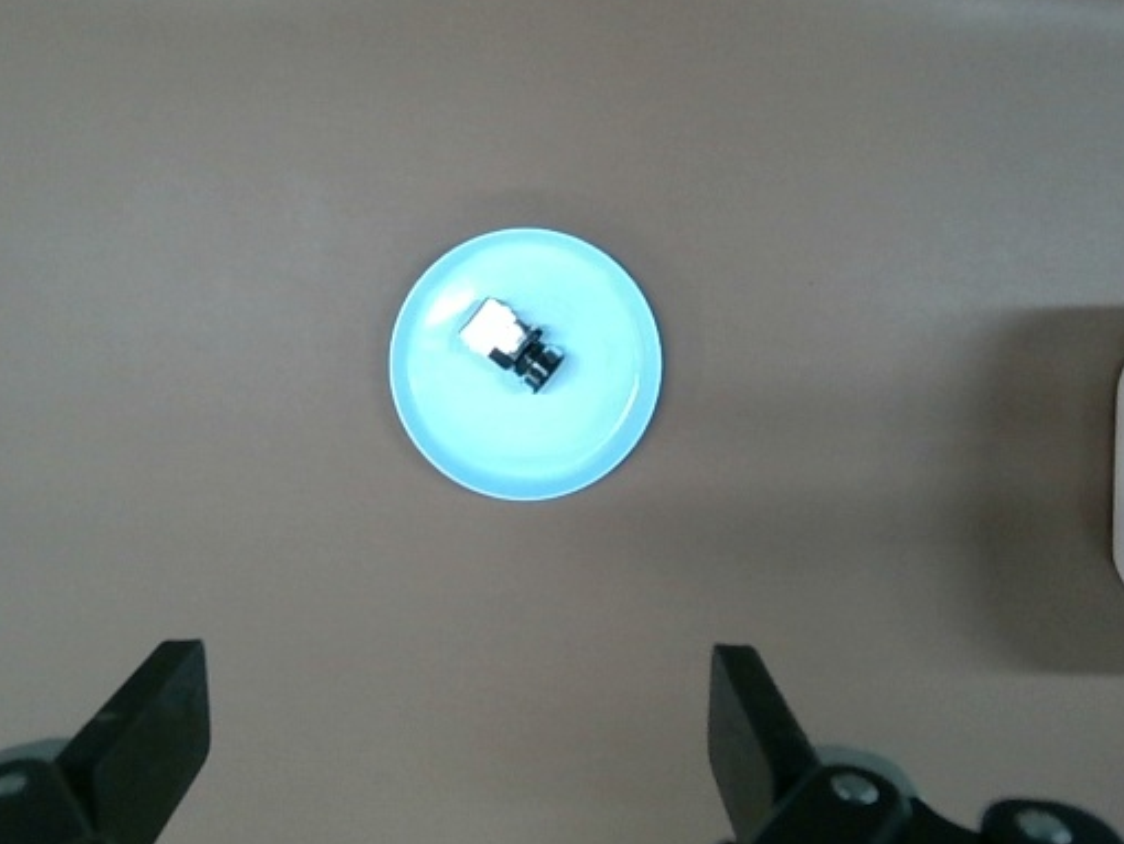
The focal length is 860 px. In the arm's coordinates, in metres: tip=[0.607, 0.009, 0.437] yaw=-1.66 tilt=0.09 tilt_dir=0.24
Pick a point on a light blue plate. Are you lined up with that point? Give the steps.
Light blue plate: at (508, 441)
Spot straight below the gripper: (517, 456)
Error right in the image ~ -0.007 m
Error up in the image ~ 0.010 m
Image right, in the arm's axes = (cos(yaw), sin(yaw)) = (cos(-1.66), sin(-1.66)) = (-0.089, -0.996)
Image up, in the arm's axes = (-sin(yaw), cos(yaw)) = (0.996, -0.089)
Move = error right * image right + error up * image up = -0.007 * (-0.089, -0.996) + 0.010 * (0.996, -0.089) = (0.011, 0.006) m
Goal = tip + move = (0.607, 0.009) + (0.011, 0.006) = (0.618, 0.015) m
Length of the move = sqrt(0.011**2 + 0.006**2) = 0.013 m
Lined up (within 0.02 m)? 0.013 < 0.02, so yes
